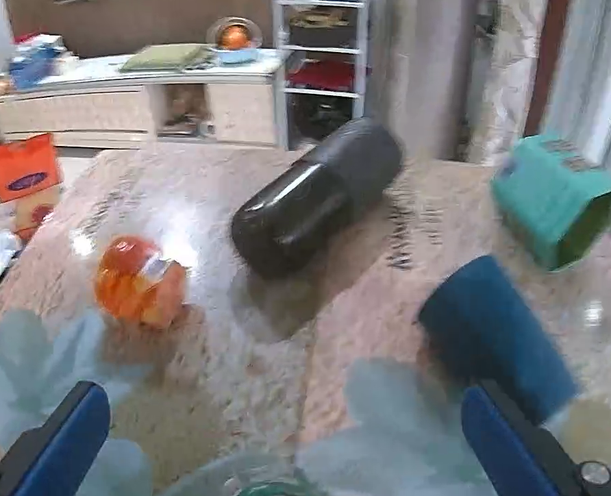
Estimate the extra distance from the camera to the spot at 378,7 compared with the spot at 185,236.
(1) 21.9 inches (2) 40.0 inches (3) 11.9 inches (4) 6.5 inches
(2)

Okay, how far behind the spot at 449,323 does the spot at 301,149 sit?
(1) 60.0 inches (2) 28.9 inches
(1)

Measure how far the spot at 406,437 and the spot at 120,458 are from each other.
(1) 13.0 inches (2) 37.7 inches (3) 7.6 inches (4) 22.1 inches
(3)

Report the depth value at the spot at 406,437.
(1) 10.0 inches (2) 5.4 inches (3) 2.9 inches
(1)

